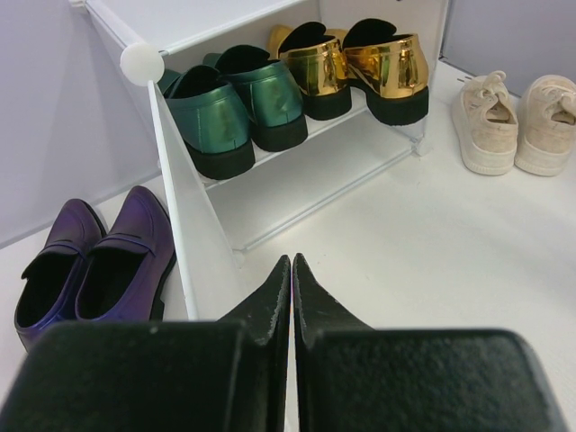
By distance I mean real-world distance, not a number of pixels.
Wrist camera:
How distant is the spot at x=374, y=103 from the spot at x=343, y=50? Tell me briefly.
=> Approximately 9.0 centimeters.
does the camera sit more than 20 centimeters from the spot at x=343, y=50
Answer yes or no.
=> Yes.
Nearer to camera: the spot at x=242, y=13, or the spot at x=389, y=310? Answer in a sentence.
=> The spot at x=242, y=13 is nearer.
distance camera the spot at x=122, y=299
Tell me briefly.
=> 42.4 centimeters.
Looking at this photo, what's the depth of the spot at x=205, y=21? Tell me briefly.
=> Close to 36.5 centimeters.
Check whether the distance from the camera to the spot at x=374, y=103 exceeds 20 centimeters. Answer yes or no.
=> Yes.
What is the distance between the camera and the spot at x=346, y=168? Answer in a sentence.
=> The depth is 64.1 centimeters.
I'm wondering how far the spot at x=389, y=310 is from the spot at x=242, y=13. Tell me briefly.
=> Straight line: 40.0 centimeters.
